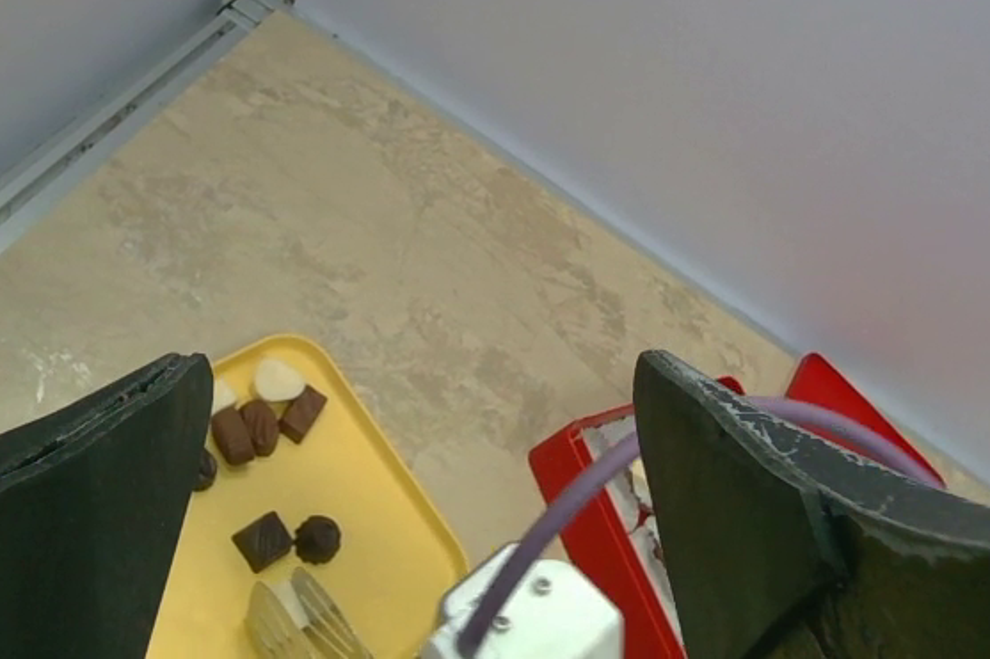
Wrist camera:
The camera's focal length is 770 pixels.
If the gripper must avoid moving toward the chocolate at x=304, y=411, should it shift left or right in the camera image?
Answer: right
To get the chocolate at x=304, y=411 more centred, should the arm rotate the camera a bit right?
Answer: no
